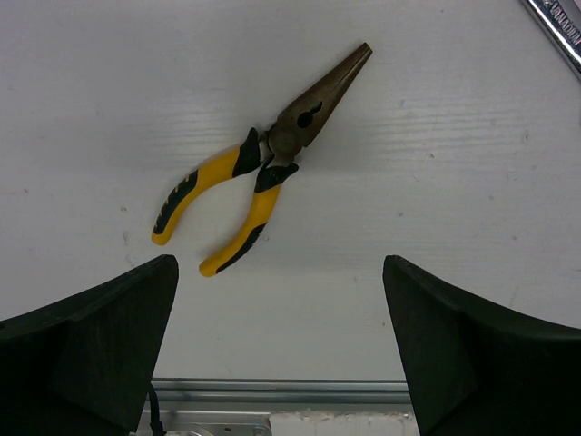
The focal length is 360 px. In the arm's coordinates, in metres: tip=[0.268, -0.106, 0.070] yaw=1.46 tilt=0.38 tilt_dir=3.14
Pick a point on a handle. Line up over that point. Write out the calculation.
Handle: pixel (241, 161)
Where the gripper would land: (288, 191)
Error right in the picture ≈ -0.025 m
Error up in the picture ≈ 0.023 m
Picture right, in the arm's axes = (cos(yaw), sin(yaw)) = (cos(1.46), sin(1.46)) = (0.111, 0.994)
Picture up, in the arm's axes = (-sin(yaw), cos(yaw)) = (-0.994, 0.111)
Move = error right × picture right + error up × picture up = -0.025 × (0.111, 0.994) + 0.023 × (-0.994, 0.111) = (-0.026, -0.022) m
Goal = tip + move = (0.268, -0.106) + (-0.026, -0.022) = (0.242, -0.128) m
Length of the move = √((-0.026)² + (-0.022)²) = 0.034 m
Lined up already (within 0.02 m)? 0.034 ≥ 0.02, so no
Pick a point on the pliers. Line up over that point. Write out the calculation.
Pliers: pixel (270, 150)
Where the gripper would land: (288, 191)
Error right in the picture ≈ -0.009 m
Error up in the picture ≈ 0.029 m
Picture right, in the arm's axes = (cos(yaw), sin(yaw)) = (cos(1.46), sin(1.46)) = (0.111, 0.994)
Picture up, in the arm's axes = (-sin(yaw), cos(yaw)) = (-0.994, 0.111)
Move = error right × picture right + error up × picture up = -0.009 × (0.111, 0.994) + 0.029 × (-0.994, 0.111) = (-0.030, -0.006) m
Goal = tip + move = (0.268, -0.106) + (-0.030, -0.006) = (0.238, -0.112) m
Length of the move = √((-0.030)² + (-0.006)²) = 0.031 m
Lined up already (within 0.02 m)? 0.031 ≥ 0.02, so no
